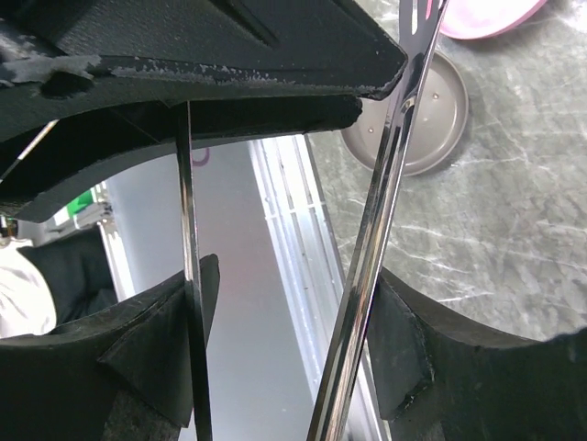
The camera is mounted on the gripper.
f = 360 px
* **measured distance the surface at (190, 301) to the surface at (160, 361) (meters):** 0.022
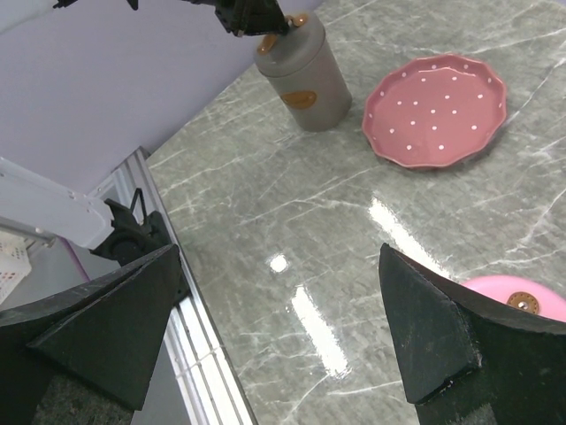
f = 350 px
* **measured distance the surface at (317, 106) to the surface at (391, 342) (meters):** 0.354
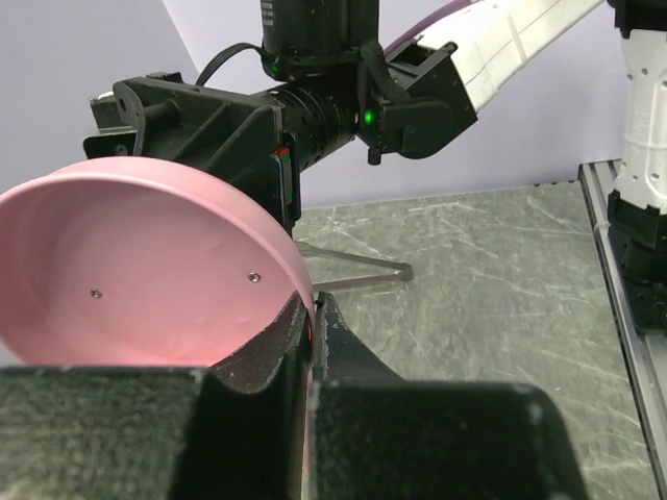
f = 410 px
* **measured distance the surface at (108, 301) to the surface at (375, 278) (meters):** 0.576
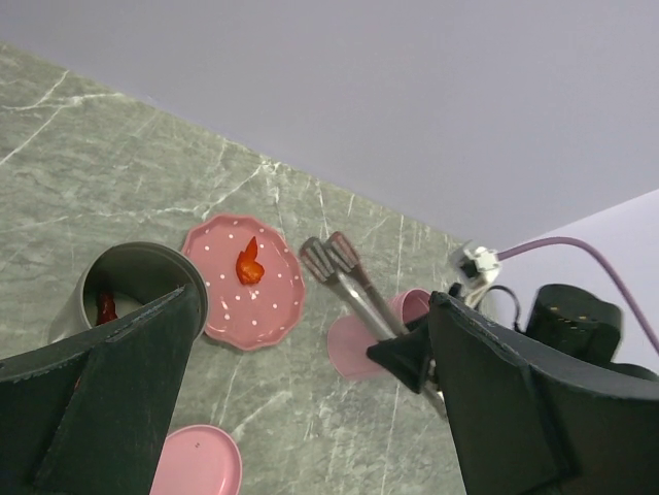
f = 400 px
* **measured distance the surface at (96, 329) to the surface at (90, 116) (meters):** 0.530
